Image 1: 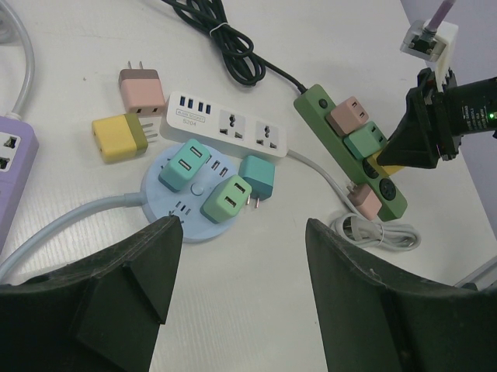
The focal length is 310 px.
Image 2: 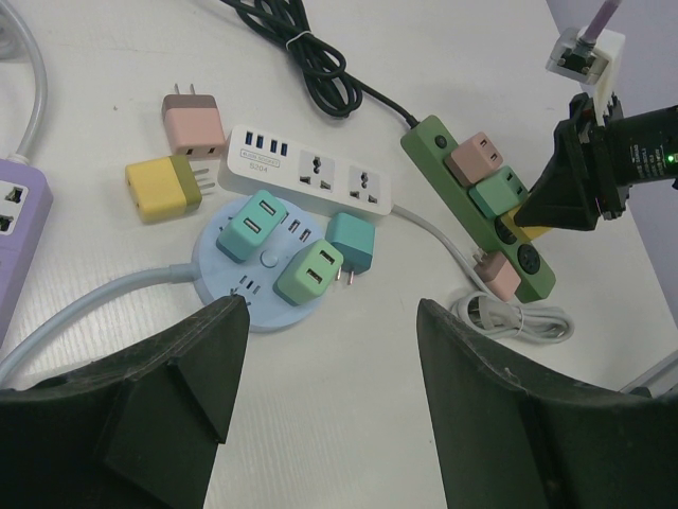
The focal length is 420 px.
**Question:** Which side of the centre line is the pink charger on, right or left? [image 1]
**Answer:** Left

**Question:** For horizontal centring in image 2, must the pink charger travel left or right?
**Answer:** Right

